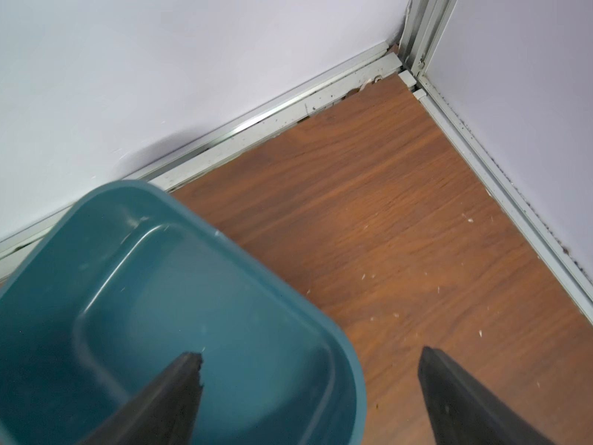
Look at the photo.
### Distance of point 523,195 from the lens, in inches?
10.0 inches

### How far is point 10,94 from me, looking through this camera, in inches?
6.5 inches

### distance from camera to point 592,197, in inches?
8.4 inches

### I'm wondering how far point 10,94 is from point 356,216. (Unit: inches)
10.5 inches

